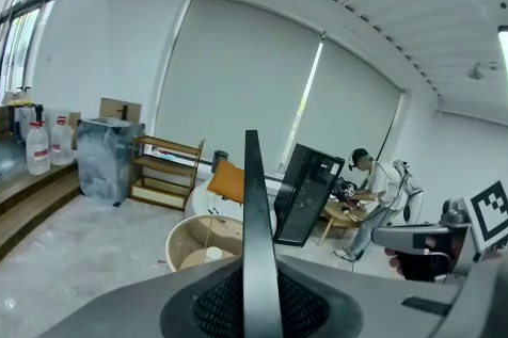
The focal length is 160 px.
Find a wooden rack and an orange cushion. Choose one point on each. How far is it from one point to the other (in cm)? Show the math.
Wooden rack: pixel (170, 194), depth ≈ 159.0 cm
Orange cushion: pixel (226, 182), depth ≈ 170.2 cm
Gap across the image ≈ 60.7 cm
Depth gap = 170.2 - 159.0 = 11.2 cm
Distance = sqrt(gap across the image^2 + depth gap^2) = sqrt(60.7^2 + 11.2^2) = 61.7 cm
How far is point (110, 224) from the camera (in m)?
1.114
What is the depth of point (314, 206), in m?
1.513
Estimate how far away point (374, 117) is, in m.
2.089
